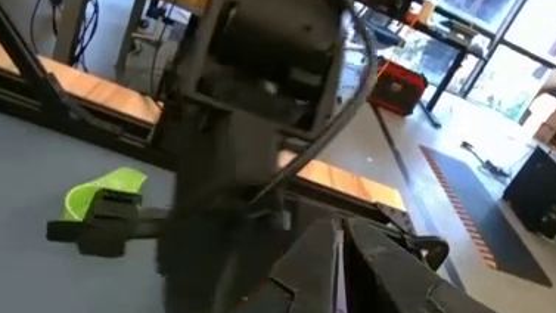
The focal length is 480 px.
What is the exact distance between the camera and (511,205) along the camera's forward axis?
3495 mm

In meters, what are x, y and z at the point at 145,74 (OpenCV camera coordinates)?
(-0.681, -0.421, 2.527)

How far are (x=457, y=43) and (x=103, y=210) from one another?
452.9 centimetres

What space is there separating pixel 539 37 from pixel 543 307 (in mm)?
3017

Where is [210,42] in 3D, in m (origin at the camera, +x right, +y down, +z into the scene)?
(-0.035, -0.059, 0.251)

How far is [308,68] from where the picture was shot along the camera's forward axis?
0.257 meters

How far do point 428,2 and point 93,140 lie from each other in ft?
13.076

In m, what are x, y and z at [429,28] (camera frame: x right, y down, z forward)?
(1.371, -1.149, 4.289)

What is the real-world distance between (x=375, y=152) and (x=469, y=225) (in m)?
0.788

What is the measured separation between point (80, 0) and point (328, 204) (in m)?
1.259

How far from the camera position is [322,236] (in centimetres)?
9.4

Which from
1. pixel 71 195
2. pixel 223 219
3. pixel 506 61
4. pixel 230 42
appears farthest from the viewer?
pixel 506 61

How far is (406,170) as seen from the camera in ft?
10.778

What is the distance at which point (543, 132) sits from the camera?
176.46 inches

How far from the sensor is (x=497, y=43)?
14.778 feet

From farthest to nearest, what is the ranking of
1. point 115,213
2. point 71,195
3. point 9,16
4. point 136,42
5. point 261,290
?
point 136,42, point 9,16, point 71,195, point 115,213, point 261,290

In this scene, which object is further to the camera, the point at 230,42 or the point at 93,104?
the point at 93,104

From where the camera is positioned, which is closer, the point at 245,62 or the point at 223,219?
the point at 223,219

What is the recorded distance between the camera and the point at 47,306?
40.1 cm

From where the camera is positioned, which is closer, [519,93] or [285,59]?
[285,59]

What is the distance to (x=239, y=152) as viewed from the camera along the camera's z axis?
225 mm

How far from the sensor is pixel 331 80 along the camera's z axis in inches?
10.22

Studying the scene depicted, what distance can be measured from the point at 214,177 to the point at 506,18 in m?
4.899
